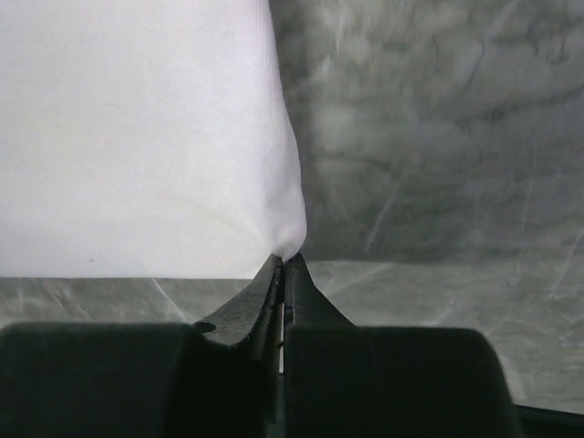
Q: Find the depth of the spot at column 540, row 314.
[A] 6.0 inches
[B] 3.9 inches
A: A
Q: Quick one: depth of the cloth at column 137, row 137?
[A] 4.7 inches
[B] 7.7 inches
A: A
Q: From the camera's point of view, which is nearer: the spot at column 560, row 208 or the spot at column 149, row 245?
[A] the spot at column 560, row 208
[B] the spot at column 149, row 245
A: A
